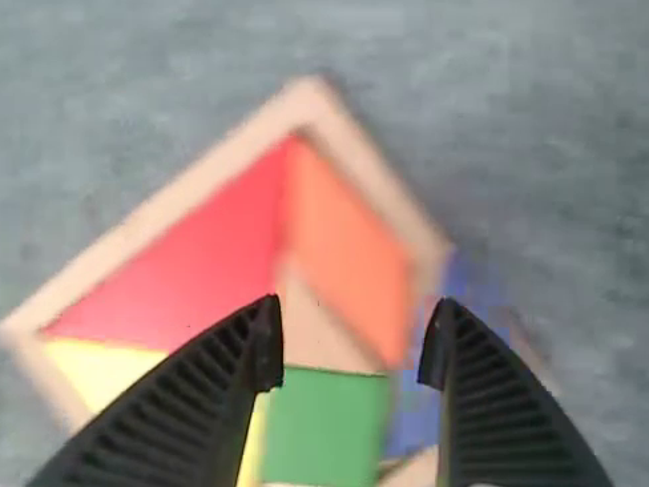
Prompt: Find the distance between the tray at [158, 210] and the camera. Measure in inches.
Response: 7.4 in

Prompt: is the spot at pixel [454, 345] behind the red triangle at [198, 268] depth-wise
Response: no

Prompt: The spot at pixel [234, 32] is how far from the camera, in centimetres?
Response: 18.0 cm

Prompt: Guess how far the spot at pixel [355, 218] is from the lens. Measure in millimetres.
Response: 183 mm

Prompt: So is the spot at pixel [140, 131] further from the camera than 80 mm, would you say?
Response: yes

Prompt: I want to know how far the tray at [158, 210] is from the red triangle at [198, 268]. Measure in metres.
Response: 0.022 m

